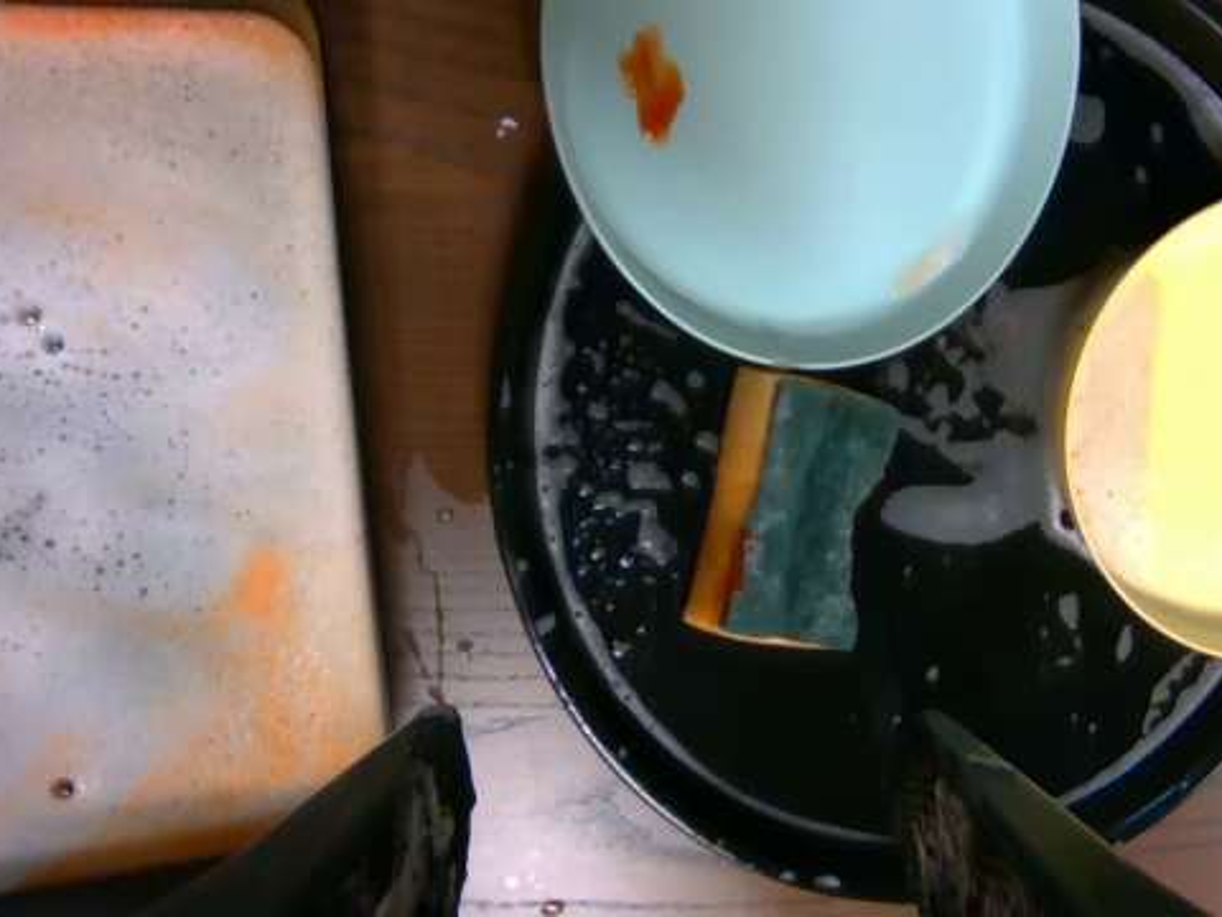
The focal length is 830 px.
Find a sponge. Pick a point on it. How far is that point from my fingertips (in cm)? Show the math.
Where the fingertips would meet: at (675, 752), depth ≈ 9.5 cm
Sponge: at (810, 434), depth ≈ 27.6 cm
Forward = object depth - fingertip depth = 27.6 - 9.5 = 18.1 cm
Right of the fingertips ≈ 4.3 cm
Down from the fingertips ≈ -4.2 cm
Distance = sqrt(forward^2 + right^2 + down^2) = sqrt(18.1^2 + 4.3^2 + (-4.2)^2) = 19.1 cm
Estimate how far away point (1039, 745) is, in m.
0.343
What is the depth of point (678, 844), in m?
0.313
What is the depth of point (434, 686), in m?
0.285
